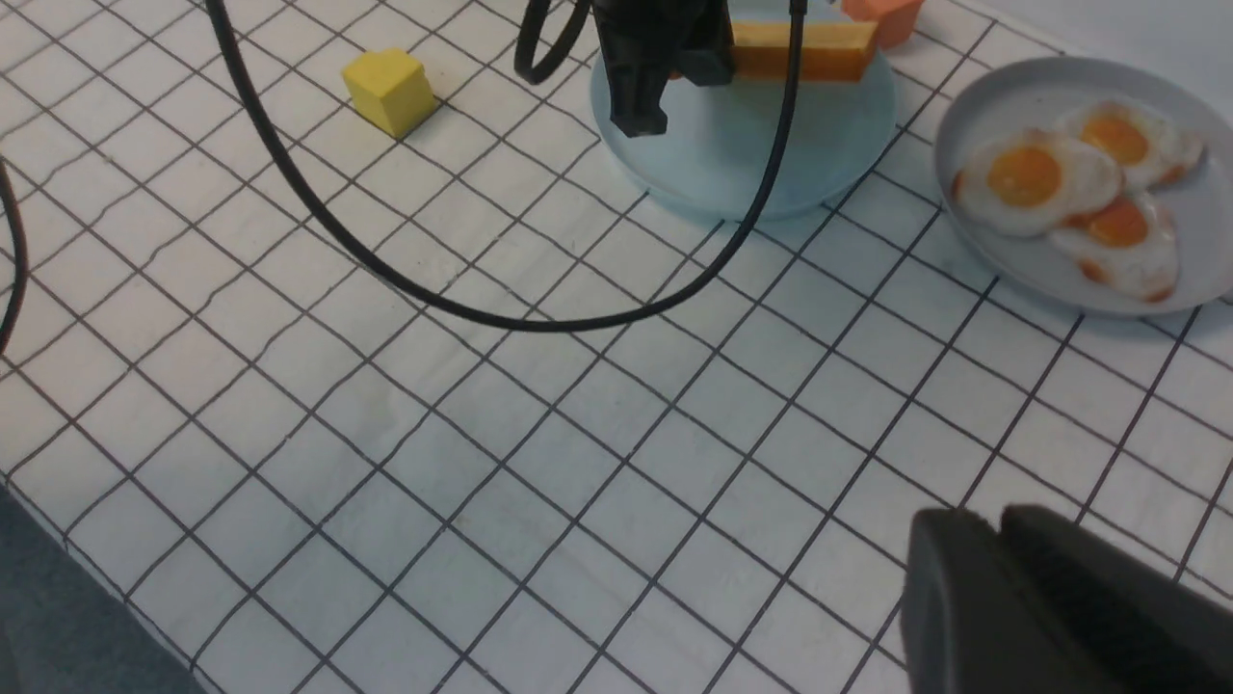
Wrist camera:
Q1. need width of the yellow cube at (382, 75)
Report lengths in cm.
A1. 5.0

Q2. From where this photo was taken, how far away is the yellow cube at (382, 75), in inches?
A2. 20.7

